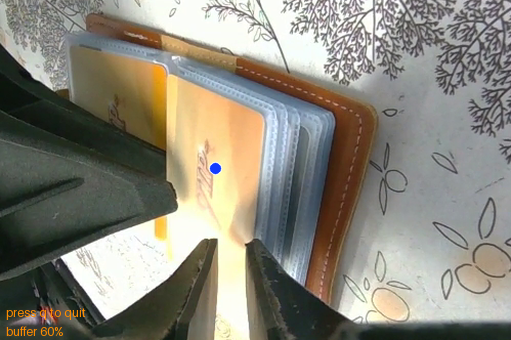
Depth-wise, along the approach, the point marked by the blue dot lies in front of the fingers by 0.027m.
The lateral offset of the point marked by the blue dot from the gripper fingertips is 0.006m left.
